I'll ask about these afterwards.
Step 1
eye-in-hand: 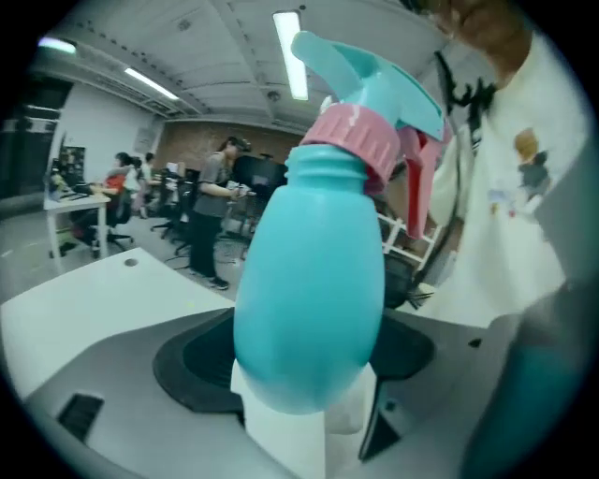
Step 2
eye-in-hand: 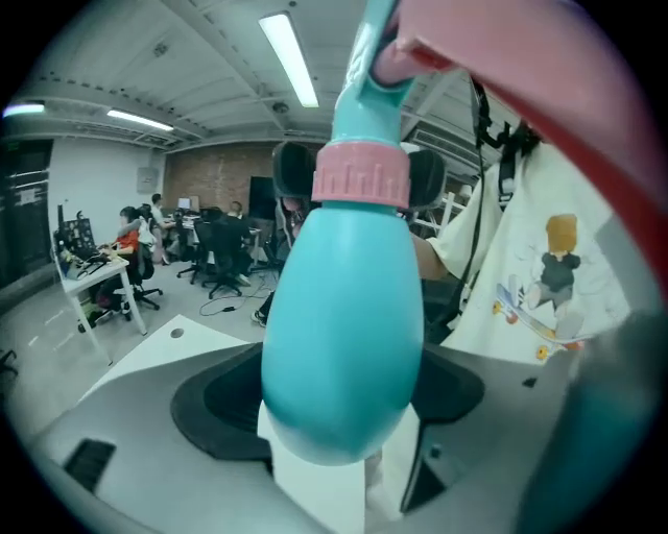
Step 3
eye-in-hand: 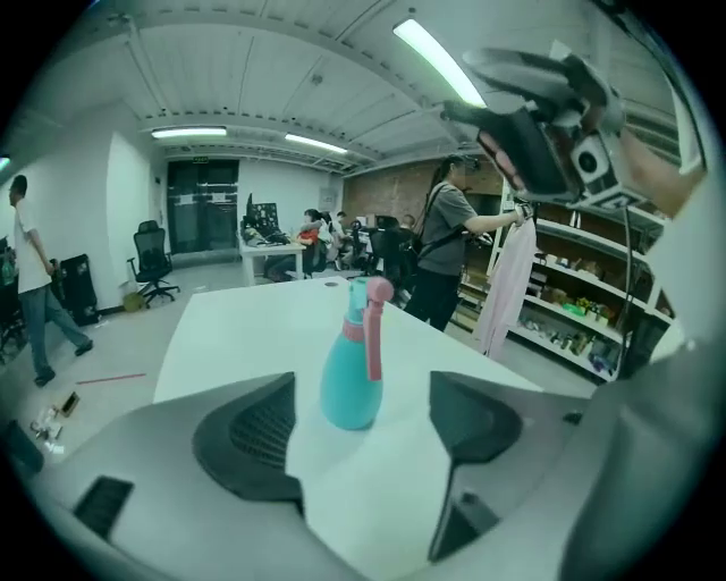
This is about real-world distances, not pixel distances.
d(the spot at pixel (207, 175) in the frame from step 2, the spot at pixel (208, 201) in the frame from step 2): 0.64 metres
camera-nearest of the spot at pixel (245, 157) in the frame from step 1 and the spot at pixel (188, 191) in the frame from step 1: the spot at pixel (188, 191) in the frame from step 1
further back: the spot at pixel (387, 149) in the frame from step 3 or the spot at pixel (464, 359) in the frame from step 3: the spot at pixel (387, 149) in the frame from step 3
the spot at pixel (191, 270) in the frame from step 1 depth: 1.53 metres
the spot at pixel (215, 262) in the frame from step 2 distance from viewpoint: 1.71 metres
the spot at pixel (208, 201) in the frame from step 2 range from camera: 3.00 metres
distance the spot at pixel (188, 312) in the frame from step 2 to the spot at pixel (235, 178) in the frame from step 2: 2.84 metres
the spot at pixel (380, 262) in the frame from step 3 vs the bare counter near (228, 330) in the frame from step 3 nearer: the bare counter near (228, 330) in the frame from step 3
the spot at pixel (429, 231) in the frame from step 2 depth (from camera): 2.63 metres
